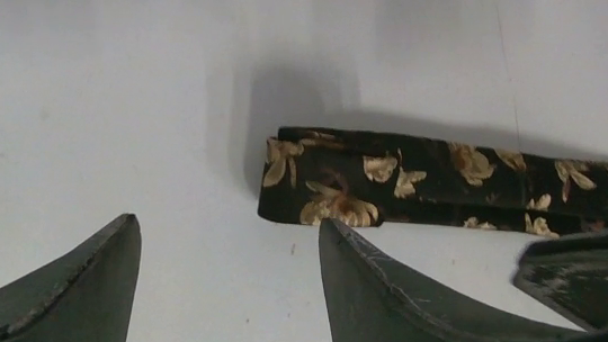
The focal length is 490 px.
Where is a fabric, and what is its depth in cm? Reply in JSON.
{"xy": [367, 179], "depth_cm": 21.0}
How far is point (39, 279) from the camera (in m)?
0.095
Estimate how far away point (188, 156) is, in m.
0.224
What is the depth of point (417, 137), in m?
0.248
